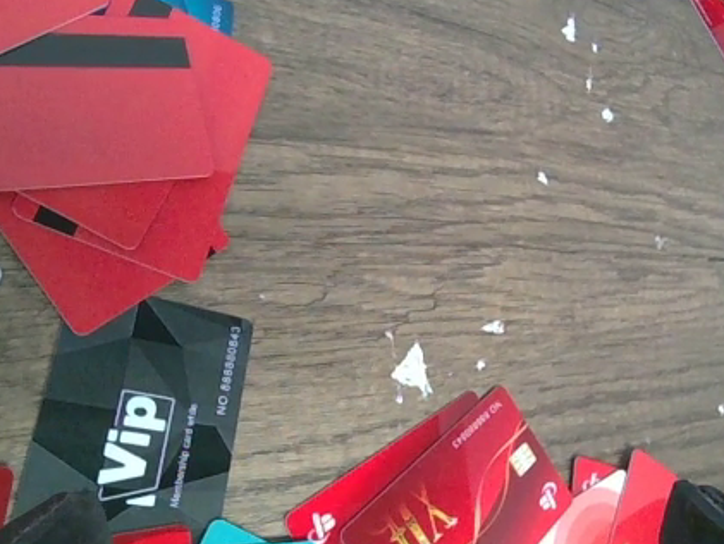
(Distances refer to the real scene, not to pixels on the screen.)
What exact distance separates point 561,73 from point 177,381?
0.226 metres

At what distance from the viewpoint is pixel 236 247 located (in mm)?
216

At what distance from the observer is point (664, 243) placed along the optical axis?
32.3 centimetres

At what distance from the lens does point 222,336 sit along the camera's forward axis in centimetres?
20.7

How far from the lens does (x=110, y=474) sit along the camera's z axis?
182mm

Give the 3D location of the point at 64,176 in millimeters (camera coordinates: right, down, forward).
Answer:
(-84, -27, 192)

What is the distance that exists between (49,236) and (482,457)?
159mm

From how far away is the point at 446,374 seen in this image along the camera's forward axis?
24.3 cm

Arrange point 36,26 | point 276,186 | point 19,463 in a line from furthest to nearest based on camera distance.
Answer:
point 276,186, point 36,26, point 19,463

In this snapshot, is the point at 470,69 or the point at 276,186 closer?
the point at 276,186

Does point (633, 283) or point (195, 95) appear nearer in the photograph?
point (195, 95)

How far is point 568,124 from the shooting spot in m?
0.308

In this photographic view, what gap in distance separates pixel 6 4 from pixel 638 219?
270 millimetres

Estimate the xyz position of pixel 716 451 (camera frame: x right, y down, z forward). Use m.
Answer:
(0.166, 0.084, 0.307)

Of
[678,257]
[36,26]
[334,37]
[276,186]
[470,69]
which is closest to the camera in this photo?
[36,26]

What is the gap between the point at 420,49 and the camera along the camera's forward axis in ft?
0.902

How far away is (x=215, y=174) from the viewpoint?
0.712 ft

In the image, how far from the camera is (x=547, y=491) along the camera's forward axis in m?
0.251

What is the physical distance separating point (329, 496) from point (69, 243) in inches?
4.25

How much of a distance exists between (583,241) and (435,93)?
0.093 metres

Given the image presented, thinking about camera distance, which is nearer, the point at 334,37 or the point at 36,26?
the point at 36,26

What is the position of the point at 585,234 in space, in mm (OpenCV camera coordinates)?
(100, -16, 297)

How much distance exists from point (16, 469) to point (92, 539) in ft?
0.321
